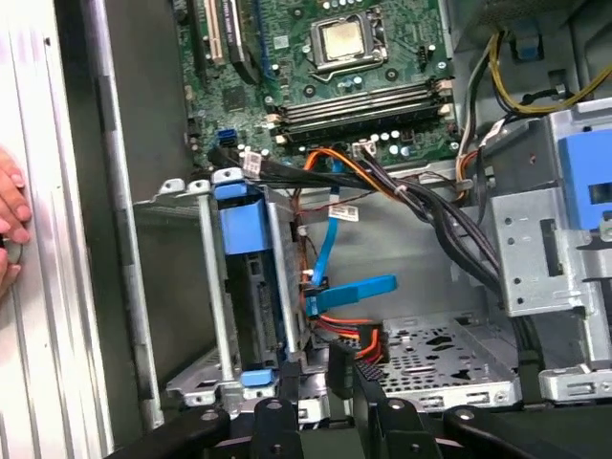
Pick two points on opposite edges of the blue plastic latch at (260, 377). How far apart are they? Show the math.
True size ≈ 1.8 cm
Endpoints: (241, 380), (272, 376)
Size in pixels = √((272 − 241)² + (380 − 376)²) = 31 px
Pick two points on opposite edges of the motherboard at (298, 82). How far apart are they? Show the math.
True size ≈ 24.5 cm
Endpoints: (185, 84), (451, 80)
Size in pixels = √((451 − 185)² + (84 − 80)²) = 266 px
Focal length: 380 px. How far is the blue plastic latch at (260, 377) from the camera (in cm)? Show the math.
Depth = focal length × true size ÷ size in pixels = 380 × 1.8 ÷ 31 = 22.1 cm
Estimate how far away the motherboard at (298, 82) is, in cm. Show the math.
Depth = focal length × true size ÷ size in pixels = 380 × 24.5 ÷ 266 = 35.0 cm
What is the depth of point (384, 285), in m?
0.229
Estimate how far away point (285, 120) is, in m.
0.343
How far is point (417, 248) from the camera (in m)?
0.355
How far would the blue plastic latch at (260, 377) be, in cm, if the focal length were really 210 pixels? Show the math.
Depth = focal length × true size ÷ size in pixels = 210 × 1.8 ÷ 31 = 12.2 cm
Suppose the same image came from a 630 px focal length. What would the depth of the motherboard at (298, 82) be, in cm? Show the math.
Depth = focal length × true size ÷ size in pixels = 630 × 24.5 ÷ 266 = 58.0 cm
